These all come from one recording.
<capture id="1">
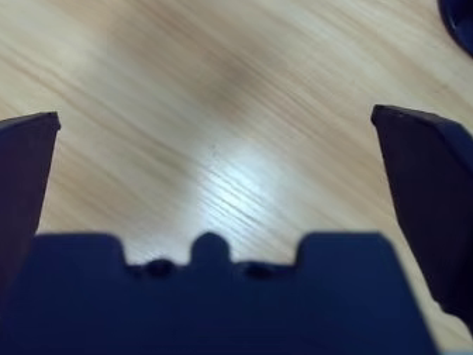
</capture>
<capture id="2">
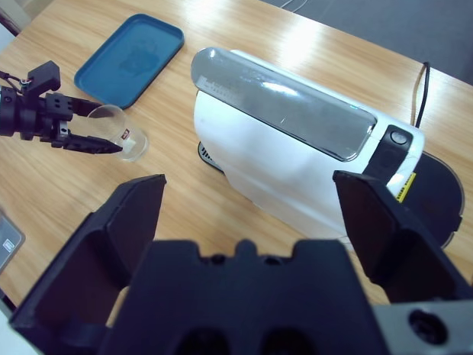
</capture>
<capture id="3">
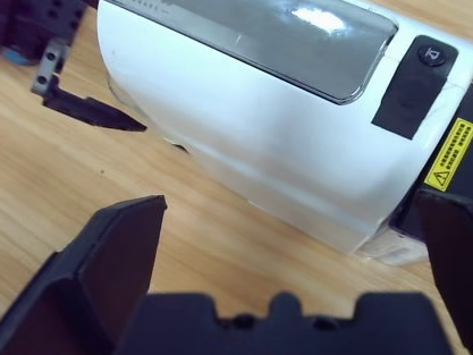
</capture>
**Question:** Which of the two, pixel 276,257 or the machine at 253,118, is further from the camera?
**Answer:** Pixel 276,257

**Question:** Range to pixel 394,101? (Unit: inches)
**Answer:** 5.7 inches

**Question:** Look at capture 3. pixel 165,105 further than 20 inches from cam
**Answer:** Nope

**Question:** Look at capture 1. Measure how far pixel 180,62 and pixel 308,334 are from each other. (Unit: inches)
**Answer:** 10.4 inches

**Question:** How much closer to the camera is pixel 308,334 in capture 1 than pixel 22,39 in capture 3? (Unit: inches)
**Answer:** 10.6 inches

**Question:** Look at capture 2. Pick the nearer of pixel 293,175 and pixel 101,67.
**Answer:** Pixel 293,175

